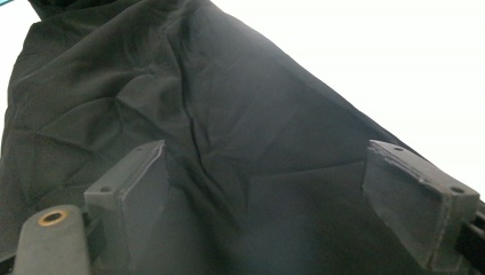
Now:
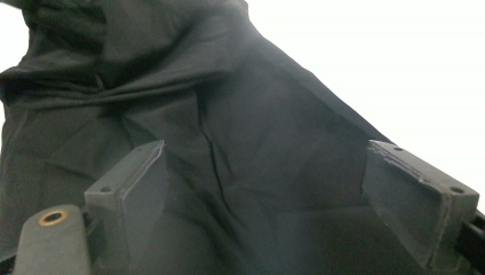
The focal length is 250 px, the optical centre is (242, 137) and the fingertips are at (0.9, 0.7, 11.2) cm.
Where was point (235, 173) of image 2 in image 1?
[212, 143]
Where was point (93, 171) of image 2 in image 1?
[85, 143]
